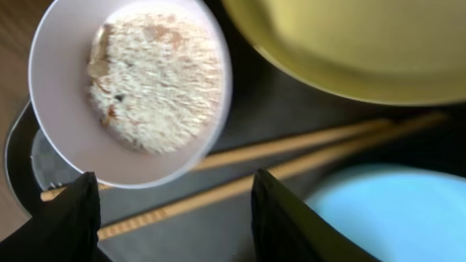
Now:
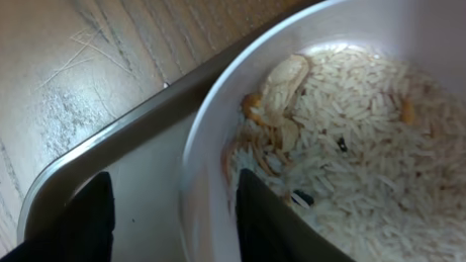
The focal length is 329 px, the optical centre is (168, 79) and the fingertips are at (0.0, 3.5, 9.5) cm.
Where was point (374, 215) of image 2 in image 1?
[151, 94]
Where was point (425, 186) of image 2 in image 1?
[172, 70]
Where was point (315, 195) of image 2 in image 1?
[123, 95]
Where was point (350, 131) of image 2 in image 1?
[130, 54]
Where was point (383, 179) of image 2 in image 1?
[151, 73]
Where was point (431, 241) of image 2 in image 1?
[186, 98]
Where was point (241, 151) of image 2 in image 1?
[90, 86]
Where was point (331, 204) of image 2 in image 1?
[130, 97]
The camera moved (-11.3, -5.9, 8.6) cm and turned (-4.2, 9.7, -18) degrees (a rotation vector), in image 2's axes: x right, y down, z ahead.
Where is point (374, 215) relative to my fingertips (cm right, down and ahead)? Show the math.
Same point in image 1: (151, 94)
Lens distortion: small
With the camera's turn undone = (151, 94) rotated by (4.2, -9.7, 18) degrees = (95, 55)
Disparity in x = 95 - 374 = -279 px
Pixels from centre = 95 - 168 = -73 px
Depth = (focal length * move right - pixels from centre * move ahead) / disparity = (329 * (-11.3) - (-73) * 8.6) / (-279) = (-3717.7 - (-627.8)) / (-279) = -3089.9 / (-279) = 11.1 cm
Right of the camera = (x - centre x) * depth / focal length = (374 - 168) * 11.1 / 329 = 7.0 cm
Down from the camera = (y - centre y) * depth / focal length = (215 - 79) * 11.1 / 329 = 4.6 cm
Offset = (right, down, depth) - fingertips = (7.0, 4.6, 11.1) - (0.0, 3.5, 9.5) = (7.0, 1.1, 1.6) cm
Between the fingers? no
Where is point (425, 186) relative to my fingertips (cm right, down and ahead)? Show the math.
Same point in image 1: (172, 70)
Lens distortion: small
With the camera's turn undone = (172, 70) rotated by (4.2, -9.7, 18) degrees = (123, 39)
Disparity in x = 123 - 425 = -302 px
Pixels from centre = 123 - 168 = -45 px
Depth = (focal length * move right - pixels from centre * move ahead) / disparity = (329 * (-11.3) - (-45) * 8.6) / (-302) = (-3717.7 - (-387)) / (-302) = -3330.7 / (-302) = 11.0 cm
Right of the camera = (x - centre x) * depth / focal length = (425 - 168) * 11.0 / 329 = 8.6 cm
Down from the camera = (y - centre y) * depth / focal length = (186 - 79) * 11.0 / 329 = 3.6 cm
Offset = (right, down, depth) - fingertips = (8.6, 3.6, 11.0) - (0.0, 3.5, 9.5) = (8.6, 0.1, 1.5) cm
Between the fingers? no
